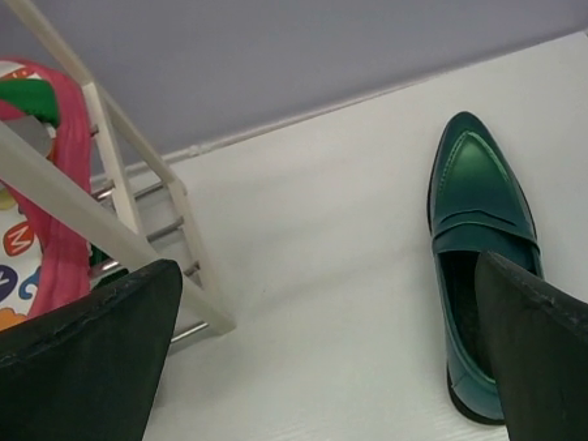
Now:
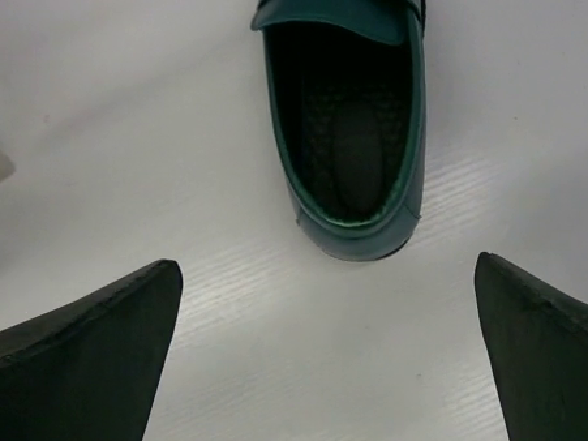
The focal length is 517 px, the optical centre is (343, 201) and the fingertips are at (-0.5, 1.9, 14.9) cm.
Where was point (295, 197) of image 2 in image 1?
[463, 362]
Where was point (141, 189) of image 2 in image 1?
[327, 350]
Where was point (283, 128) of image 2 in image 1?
[452, 311]
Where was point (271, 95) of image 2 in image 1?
[444, 292]
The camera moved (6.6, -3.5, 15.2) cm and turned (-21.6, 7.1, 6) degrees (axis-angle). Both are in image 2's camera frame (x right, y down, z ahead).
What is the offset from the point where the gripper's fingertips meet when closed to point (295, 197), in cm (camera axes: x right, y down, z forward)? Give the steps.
Match in image 1: (463, 362)
Lens distortion: small
Corrected for the turn = (463, 362) rotated by (21.6, -7.1, -6) degrees = (398, 152)
Parallax in x = 398 - 295 = 103 px
Pixels from centre = 398 - 343 = 55 px
Depth = (focal length * move right - pixels from centre * move ahead) / parallax = (517 * 6.6 - 55 * 15.2) / 103 = (3412.2 - 836) / 103 = 2576.2 / 103 = 25.0 cm
Right of the camera = (x - centre x) * depth / focal length = (295 - 343) * 25.0 / 517 = -2.3 cm
Down from the camera = (y - centre y) * depth / focal length = (197 - 201) * 25.0 / 517 = -0.2 cm
Offset = (right, down, depth) - fingertips = (-2.3, -0.2, 25.0) - (-0.5, 1.9, 14.9) = (-1.8, -2.1, 10.1) cm
Between the fingers? no
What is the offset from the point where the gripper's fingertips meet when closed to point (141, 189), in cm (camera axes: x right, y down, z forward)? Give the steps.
Match in image 1: (327, 350)
Lens distortion: small
Corrected for the turn = (327, 350) rotated by (21.6, -7.1, -6) degrees = (269, 156)
Parallax in x = 269 - 141 = 128 px
Pixels from centre = 269 - 343 = -74 px
Depth = (focal length * move right - pixels from centre * move ahead) / parallax = (517 * 6.6 - (-74) * 15.2) / 128 = (3412.2 - (-1124.8)) / 128 = 4537 / 128 = 35.4 cm
Right of the camera = (x - centre x) * depth / focal length = (141 - 343) * 35.4 / 517 = -13.8 cm
Down from the camera = (y - centre y) * depth / focal length = (189 - 201) * 35.4 / 517 = -0.8 cm
Offset = (right, down, depth) - fingertips = (-13.8, -0.8, 35.4) - (-0.5, 1.9, 14.9) = (-13.3, -2.7, 20.5) cm
Between the fingers? no
